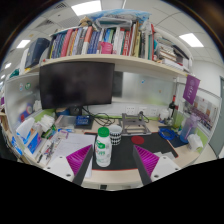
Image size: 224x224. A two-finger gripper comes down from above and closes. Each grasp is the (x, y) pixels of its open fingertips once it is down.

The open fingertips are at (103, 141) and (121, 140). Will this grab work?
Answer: No

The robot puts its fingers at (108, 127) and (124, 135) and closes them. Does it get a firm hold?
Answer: No

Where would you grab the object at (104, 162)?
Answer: [[94, 138], [112, 138]]

